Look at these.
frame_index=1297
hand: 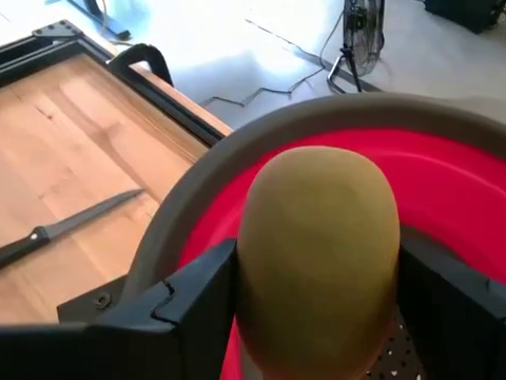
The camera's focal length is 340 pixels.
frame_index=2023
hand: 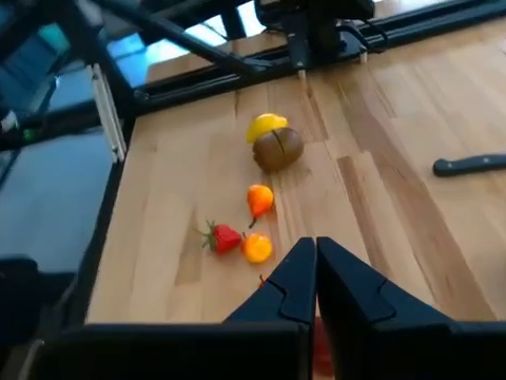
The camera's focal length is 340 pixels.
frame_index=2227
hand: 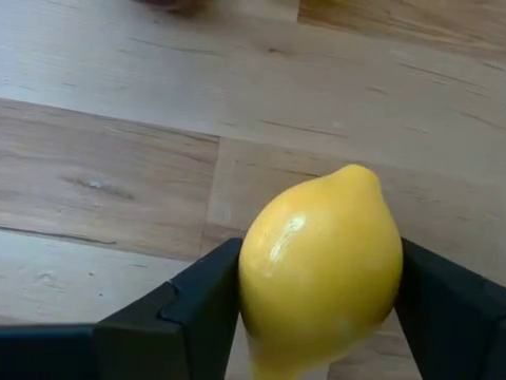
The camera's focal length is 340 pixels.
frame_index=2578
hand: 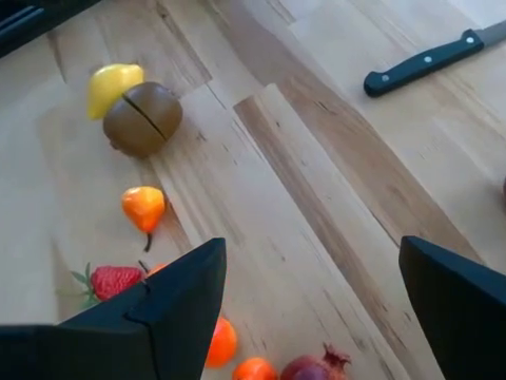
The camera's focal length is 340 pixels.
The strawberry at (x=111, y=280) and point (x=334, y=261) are 16.4 centimeters apart.
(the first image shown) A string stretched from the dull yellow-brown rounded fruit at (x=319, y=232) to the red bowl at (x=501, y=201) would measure 12.9 centimeters.
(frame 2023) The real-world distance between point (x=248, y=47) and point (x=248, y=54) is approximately 2.5 centimeters.
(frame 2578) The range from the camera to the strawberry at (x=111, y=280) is 25.8 centimeters.
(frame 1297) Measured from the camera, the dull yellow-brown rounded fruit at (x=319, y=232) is 8.6 centimeters away.
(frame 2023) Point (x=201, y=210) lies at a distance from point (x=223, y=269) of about 9.6 centimeters.
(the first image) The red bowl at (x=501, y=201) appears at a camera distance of 15.8 centimeters.
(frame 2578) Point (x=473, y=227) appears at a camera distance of 23.2 centimeters.
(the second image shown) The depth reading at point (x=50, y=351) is 3.7 centimeters.
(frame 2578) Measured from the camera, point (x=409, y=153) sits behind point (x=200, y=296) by 17.8 centimeters.
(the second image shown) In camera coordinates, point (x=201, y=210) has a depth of 44.9 centimeters.
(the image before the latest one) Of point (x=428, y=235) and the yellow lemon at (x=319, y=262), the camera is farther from point (x=428, y=235).
